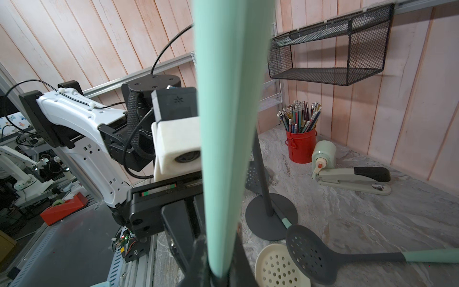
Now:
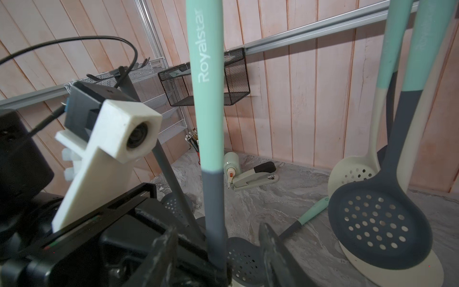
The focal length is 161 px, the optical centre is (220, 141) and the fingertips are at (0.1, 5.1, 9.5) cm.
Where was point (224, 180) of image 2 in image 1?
[308, 168]
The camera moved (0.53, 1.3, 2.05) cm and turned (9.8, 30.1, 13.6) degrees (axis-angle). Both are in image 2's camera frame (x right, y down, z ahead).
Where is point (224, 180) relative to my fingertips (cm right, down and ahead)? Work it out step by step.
Match in image 1: (308, 168)
Lens distortion: small
With the camera's turn undone = (308, 168) rotated by (-9.8, -30.1, -13.6) degrees = (224, 182)
Parallax in y = 182 - 180 = 2 px, too small to triangulate
Estimated depth: about 8.4 cm
Right of the camera = (x - centre x) * depth / focal length = (224 - 220) * 8.4 / 161 = 0.2 cm
Down from the camera = (y - centre y) * depth / focal length = (180 - 141) * 8.4 / 161 = 2.0 cm
Offset = (right, down, depth) - fingertips = (0.2, 2.0, 8.4) - (0.1, 5.1, 9.5) = (0.1, -3.1, -1.1) cm
Between the fingers? no
